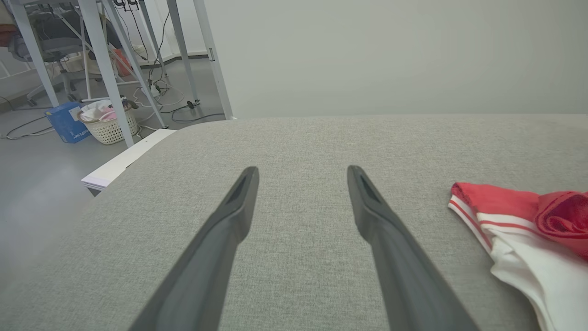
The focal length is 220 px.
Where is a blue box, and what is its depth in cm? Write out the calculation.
Position in the image: (70, 128)
Edges: (61, 105), (76, 142)
Span in pixels = √((76 − 61)² + (142 − 105)²) = 40 px
Physical span ≈ 22.2 cm
Distance from the camera = focal length × physical span / span in pixels = 220 × 22.2 / 40 = 122.1 cm
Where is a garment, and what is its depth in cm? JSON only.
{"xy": [538, 265], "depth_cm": 14.5}
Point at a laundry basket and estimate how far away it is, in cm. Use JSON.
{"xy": [104, 130], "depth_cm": 116.0}
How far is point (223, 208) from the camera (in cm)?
8.0
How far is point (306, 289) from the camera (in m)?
0.179
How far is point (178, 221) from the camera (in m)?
0.248
